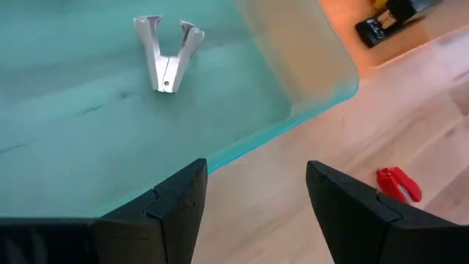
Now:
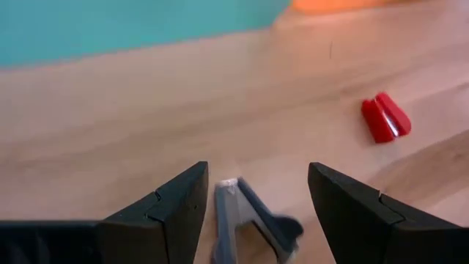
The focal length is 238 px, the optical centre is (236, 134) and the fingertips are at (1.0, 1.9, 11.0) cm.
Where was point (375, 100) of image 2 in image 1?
[390, 173]
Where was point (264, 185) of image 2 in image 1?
out of view
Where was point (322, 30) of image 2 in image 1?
[335, 108]
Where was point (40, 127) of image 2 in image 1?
out of view
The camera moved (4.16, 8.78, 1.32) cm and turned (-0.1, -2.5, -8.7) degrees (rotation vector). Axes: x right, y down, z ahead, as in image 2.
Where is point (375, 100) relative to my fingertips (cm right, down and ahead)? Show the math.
In image 1: (390, 173)
Lens distortion: small
Without the rotation = (390, 173) rotated by (0.1, 2.5, 8.7) degrees = (397, 198)
Parallax in y = 198 - 100 = 98 px
Pixels from centre = 198 - 134 = 64 px
Depth = (focal length * move down - pixels from centre * move ahead) / parallax = (238 * 8.78 - 64 * 1.32) / 98 = (2089.64 - 84.48) / 98 = 2005.16 / 98 = 20.5 cm
Right of the camera = (x - centre x) * depth / focal length = (375 - 236) * 20.5 / 238 = 12.0 cm
Down from the camera = (y - centre y) * depth / focal length = (100 - 134) * 20.5 / 238 = -2.9 cm
Offset = (right, down, depth) - fingertips = (12.0, -2.9, 20.5) - (1.0, 1.9, 11.0) = (11.0, -4.8, 9.5) cm
Would closing now pinch that exact spot? no
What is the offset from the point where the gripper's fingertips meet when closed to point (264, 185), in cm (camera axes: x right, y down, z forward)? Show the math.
In image 1: out of view, so can't triangulate
Depth ~ 17.1 cm
Right of the camera = (x - centre x) * depth / focal length = (264 - 236) * 17.1 / 238 = 2.0 cm
Down from the camera = (y - centre y) * depth / focal length = (185 - 134) * 17.1 / 238 = 3.7 cm
Offset = (right, down, depth) - fingertips = (2.0, 3.7, 17.1) - (1.0, 1.9, 11.0) = (1.0, 1.8, 6.1) cm
Would closing now pinch that exact spot? no
